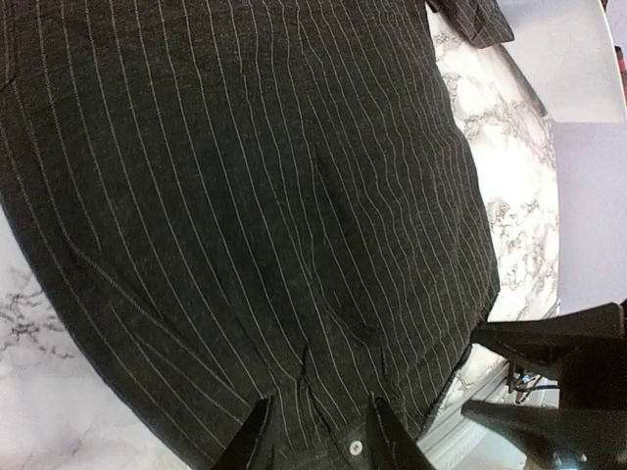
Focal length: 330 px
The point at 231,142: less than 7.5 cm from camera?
no
